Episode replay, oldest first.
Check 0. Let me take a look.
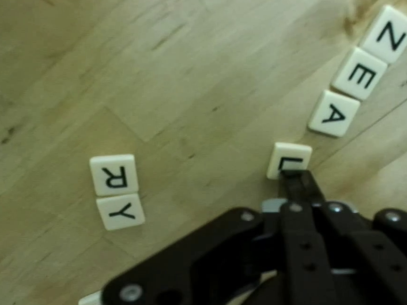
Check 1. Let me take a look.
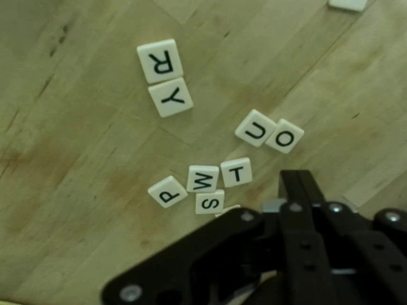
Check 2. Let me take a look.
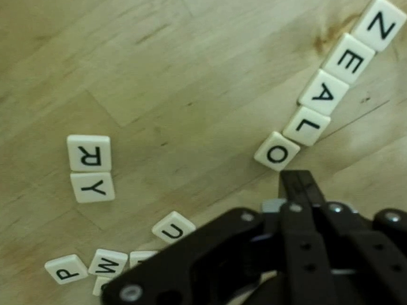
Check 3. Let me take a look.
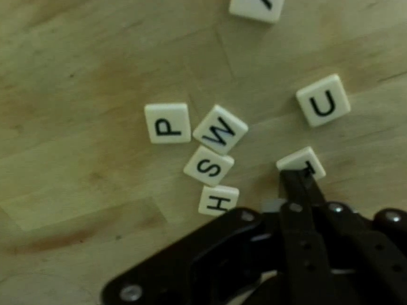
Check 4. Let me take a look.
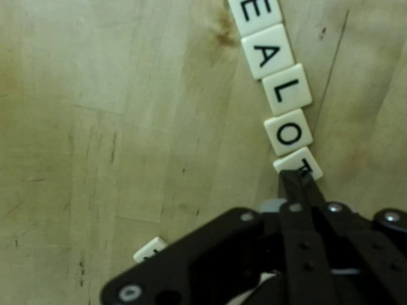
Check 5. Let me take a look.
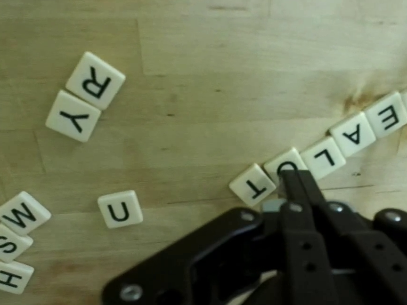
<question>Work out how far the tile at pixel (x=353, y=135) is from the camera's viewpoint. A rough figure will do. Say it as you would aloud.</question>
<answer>Seventeen centimetres</answer>
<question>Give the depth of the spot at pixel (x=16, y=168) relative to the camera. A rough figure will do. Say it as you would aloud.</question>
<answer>Seventeen centimetres</answer>
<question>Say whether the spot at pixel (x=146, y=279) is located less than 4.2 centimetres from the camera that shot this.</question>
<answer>No</answer>
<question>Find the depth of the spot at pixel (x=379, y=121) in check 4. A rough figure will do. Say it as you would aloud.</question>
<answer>Sixteen centimetres</answer>
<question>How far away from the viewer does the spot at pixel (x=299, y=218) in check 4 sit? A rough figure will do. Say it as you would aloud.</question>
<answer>Twelve centimetres</answer>
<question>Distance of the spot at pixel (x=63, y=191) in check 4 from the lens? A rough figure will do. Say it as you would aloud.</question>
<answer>Eighteen centimetres</answer>
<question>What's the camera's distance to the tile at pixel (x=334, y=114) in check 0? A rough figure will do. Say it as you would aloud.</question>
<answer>Fifteen centimetres</answer>
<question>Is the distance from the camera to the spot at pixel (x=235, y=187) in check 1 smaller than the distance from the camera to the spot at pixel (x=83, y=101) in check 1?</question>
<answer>No</answer>
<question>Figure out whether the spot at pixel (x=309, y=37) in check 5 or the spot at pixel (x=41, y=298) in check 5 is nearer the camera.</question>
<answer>The spot at pixel (x=309, y=37) in check 5</answer>
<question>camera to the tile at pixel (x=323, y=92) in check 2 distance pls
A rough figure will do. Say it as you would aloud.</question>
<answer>Sixteen centimetres</answer>
